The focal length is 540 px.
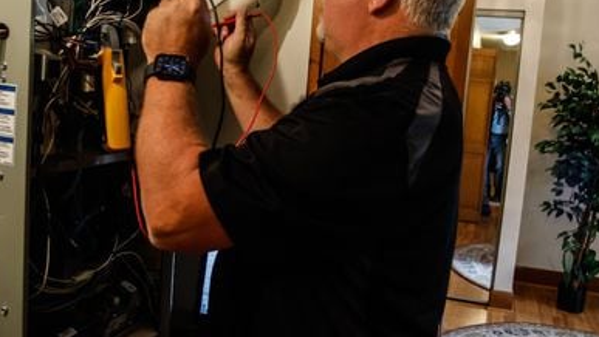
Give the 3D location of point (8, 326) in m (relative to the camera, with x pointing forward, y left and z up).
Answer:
(1.15, 0.53, -0.30)

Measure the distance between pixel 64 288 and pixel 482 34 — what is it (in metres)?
6.07

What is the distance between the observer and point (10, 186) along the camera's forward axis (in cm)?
111

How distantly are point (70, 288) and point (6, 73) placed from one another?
0.50 meters

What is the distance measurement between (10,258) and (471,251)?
4.23 m

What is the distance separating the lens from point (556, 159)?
3.76 meters

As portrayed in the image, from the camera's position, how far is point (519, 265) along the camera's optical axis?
4.01 meters

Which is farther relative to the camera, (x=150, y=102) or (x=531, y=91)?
(x=531, y=91)

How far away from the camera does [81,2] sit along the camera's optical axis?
4.26 ft

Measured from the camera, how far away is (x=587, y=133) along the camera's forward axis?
3236 mm

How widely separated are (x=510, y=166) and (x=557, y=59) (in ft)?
3.36

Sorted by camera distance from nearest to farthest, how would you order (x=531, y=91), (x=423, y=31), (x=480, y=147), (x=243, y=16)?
(x=423, y=31), (x=243, y=16), (x=531, y=91), (x=480, y=147)

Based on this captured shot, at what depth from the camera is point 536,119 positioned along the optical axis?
3.83 metres

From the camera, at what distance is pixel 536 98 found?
3.81 metres

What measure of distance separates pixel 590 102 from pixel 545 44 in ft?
2.47

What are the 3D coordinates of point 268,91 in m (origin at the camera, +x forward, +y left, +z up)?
(1.80, 0.08, 0.25)

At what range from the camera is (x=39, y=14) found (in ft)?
3.75

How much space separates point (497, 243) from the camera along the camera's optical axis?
3542 millimetres

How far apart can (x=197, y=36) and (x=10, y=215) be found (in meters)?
0.50

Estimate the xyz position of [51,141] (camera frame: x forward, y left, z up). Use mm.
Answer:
(1160, 469, 57)

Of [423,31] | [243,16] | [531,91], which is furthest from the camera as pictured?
[531,91]

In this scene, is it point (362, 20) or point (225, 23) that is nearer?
point (362, 20)

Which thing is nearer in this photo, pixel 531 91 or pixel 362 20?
pixel 362 20
